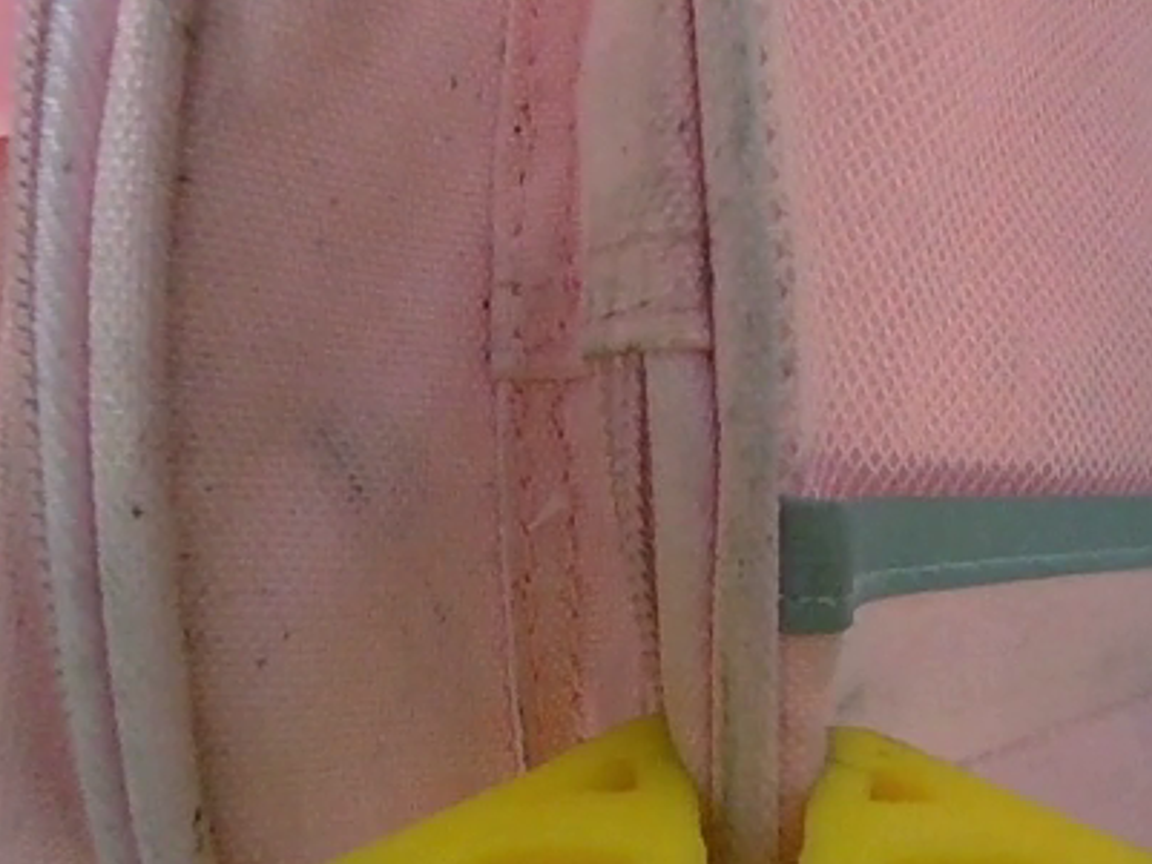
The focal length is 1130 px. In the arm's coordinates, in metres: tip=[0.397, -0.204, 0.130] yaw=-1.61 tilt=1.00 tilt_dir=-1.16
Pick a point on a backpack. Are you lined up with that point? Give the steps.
Backpack: at (639, 205)
Spot straight below the gripper: (756, 716)
Offset right in the image ≈ -0.011 m
Offset up in the image ≈ 0.043 m
Image right, in the arm's axes = (cos(yaw), sin(yaw)) = (cos(-1.61), sin(-1.61)) = (-0.039, -0.999)
Image up, in the arm's axes = (-sin(yaw), cos(yaw)) = (0.999, -0.039)
Move = offset right × image right + offset up × image up = -0.011 × (-0.039, -0.999) + 0.043 × (0.999, -0.039) = (0.043, 0.009) m
Target = tip + move = (0.397, -0.204) + (0.043, 0.009) = (0.440, -0.195) m
Length of the move = √(0.043² + 0.009²) = 0.044 m
Lined up (within 0.02 m)? 0.044 ≥ 0.02, so no
